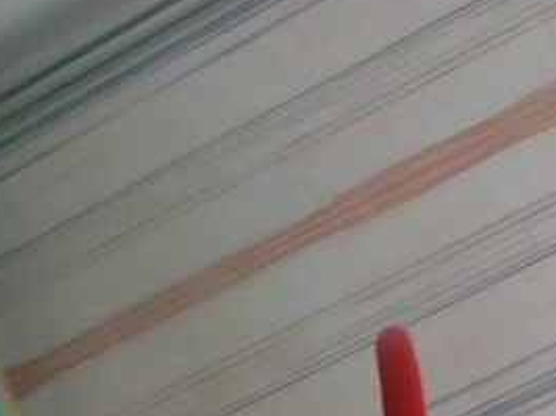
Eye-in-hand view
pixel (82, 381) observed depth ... 31.4 inches
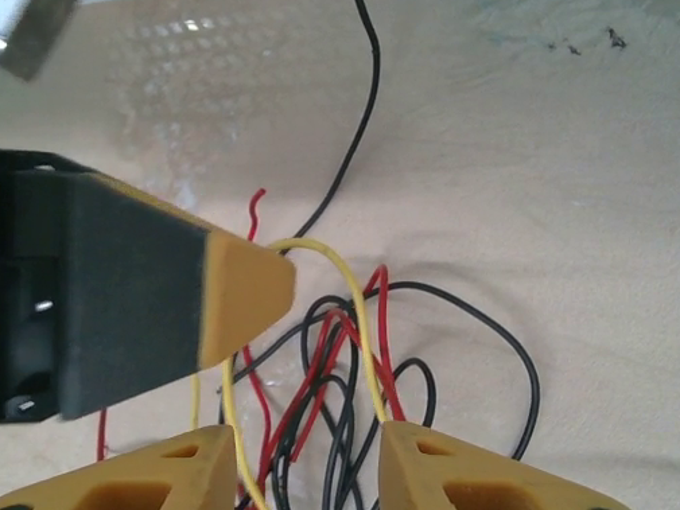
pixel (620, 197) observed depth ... 8.9 inches
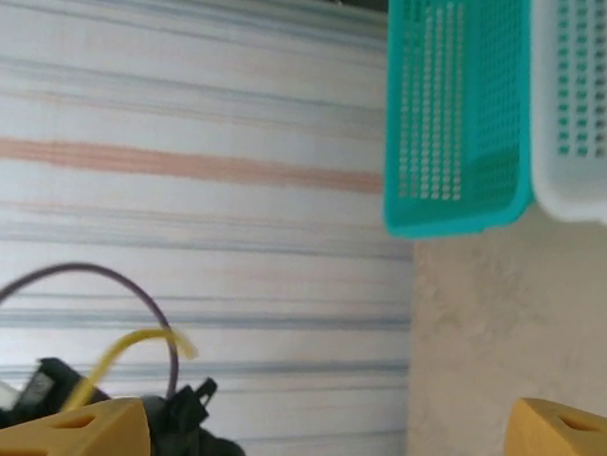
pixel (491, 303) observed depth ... 22.4 inches
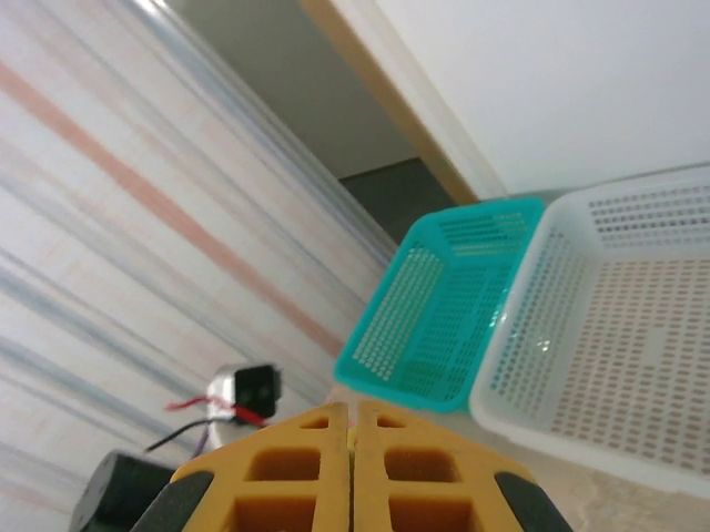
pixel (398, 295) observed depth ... 30.7 inches
